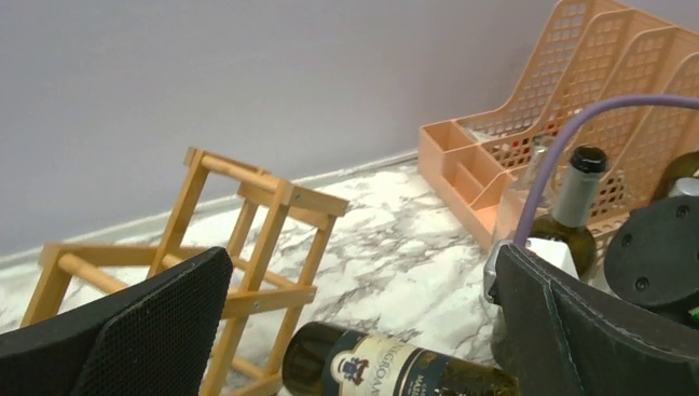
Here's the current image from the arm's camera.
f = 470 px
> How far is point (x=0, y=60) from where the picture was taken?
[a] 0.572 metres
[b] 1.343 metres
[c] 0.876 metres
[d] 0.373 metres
a
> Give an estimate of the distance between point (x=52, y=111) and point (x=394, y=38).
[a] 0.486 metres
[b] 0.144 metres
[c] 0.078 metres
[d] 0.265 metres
a
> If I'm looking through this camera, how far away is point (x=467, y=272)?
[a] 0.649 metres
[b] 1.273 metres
a
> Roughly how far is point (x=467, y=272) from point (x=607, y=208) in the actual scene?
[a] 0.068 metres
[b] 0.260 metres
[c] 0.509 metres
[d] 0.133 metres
b
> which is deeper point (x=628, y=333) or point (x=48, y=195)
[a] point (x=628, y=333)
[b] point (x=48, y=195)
b
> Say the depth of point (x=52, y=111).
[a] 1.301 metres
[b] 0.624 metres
b
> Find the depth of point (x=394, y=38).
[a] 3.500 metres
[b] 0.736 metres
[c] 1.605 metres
b
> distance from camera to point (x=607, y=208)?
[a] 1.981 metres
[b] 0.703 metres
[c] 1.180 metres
b
